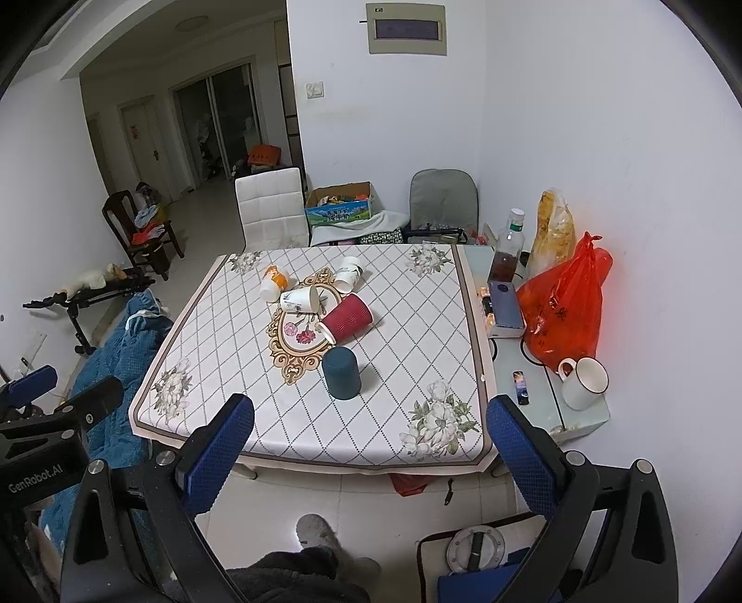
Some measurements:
Longest visible extent of the red ribbed paper cup seen at <351, 317>?
A: 16.4 centimeters B: 11.3 centimeters
=> B
I'd like to know the width of the red ribbed paper cup seen at <351, 317>.
A: 4.4 centimeters B: 7.3 centimeters
=> B
Nearer to camera: the orange-and-white cup seen at <274, 283>, or the white cloth seen at <385, 221>?
A: the white cloth B: the orange-and-white cup
=> B
